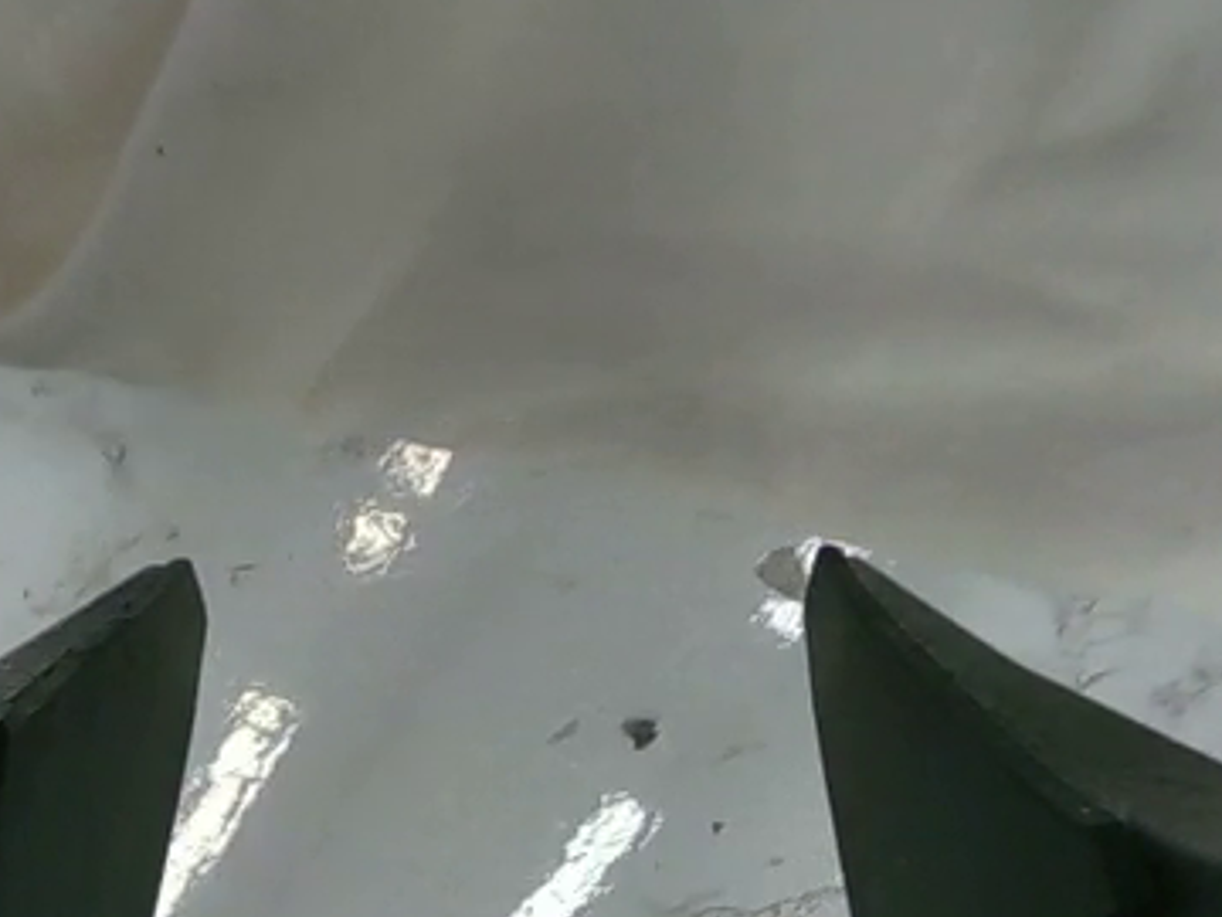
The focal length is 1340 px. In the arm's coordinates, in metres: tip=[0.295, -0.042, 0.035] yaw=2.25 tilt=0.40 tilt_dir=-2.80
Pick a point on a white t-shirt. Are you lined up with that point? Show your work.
White t-shirt: pixel (948, 83)
Where the gripper would land: (469, 474)
Error right in the picture ≈ 0.057 m
Error up in the picture ≈ 0.049 m
Picture right, in the arm's axes = (cos(yaw), sin(yaw)) = (cos(2.25), sin(2.25)) = (-0.628, 0.778)
Picture up, in the arm's axes = (-sin(yaw), cos(yaw)) = (-0.778, -0.628)
Move = error right * picture right + error up * picture up = 0.057 * (-0.628, 0.778) + 0.049 * (-0.778, -0.628) = (-0.074, 0.014) m
Goal = tip + move = (0.295, -0.042) + (-0.074, 0.014) = (0.221, -0.028) m
Distance to move = sqrt((-0.074)^2 + 0.014^2) = 0.075 m
Lined up (within 0.02 m)? 0.075 >= 0.02, so no
